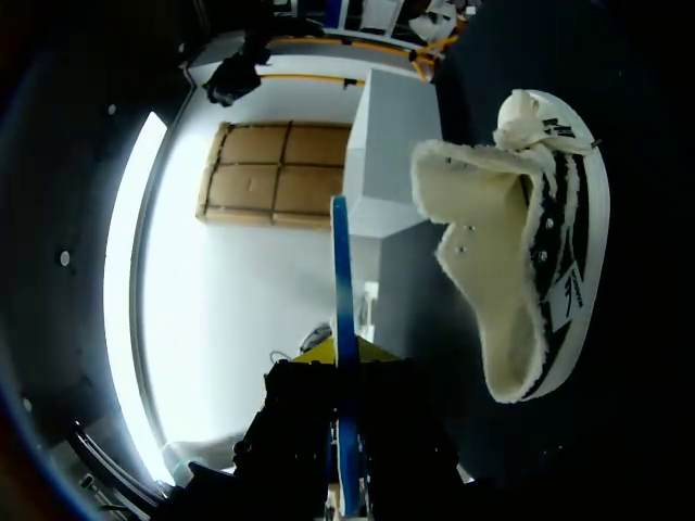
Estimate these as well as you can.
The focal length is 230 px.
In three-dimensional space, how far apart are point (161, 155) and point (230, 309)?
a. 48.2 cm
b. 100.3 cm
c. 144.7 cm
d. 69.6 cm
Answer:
c.
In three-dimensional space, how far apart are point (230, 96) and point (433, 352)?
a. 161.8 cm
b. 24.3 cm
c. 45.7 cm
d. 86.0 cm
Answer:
a.
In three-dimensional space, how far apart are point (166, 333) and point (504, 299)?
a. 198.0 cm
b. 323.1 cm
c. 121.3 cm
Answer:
a.
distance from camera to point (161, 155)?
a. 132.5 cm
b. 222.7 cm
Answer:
a.
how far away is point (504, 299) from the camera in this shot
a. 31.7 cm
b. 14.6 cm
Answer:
b.
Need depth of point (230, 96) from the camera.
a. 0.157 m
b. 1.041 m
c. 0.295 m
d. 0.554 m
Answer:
b.
